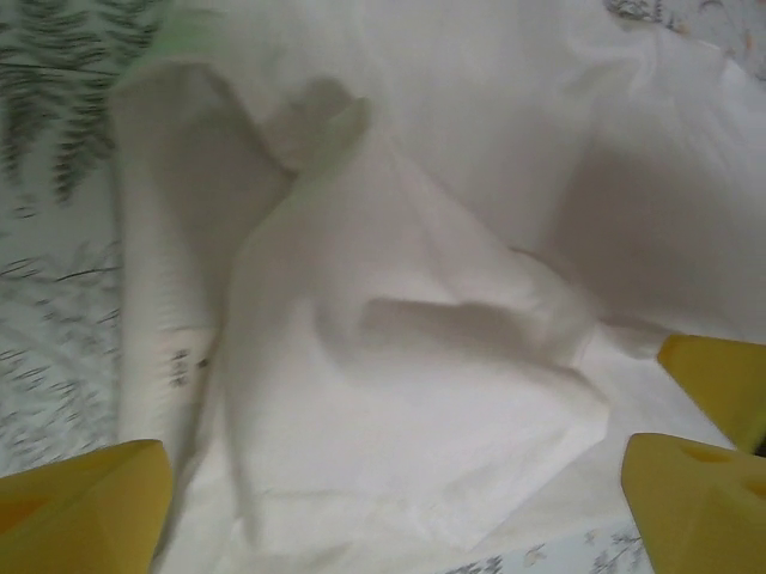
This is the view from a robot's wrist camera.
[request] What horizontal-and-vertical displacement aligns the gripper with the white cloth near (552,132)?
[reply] right by 3.5 inches, up by 1.5 inches
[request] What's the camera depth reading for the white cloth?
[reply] 10.2 inches
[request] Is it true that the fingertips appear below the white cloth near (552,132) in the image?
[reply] yes
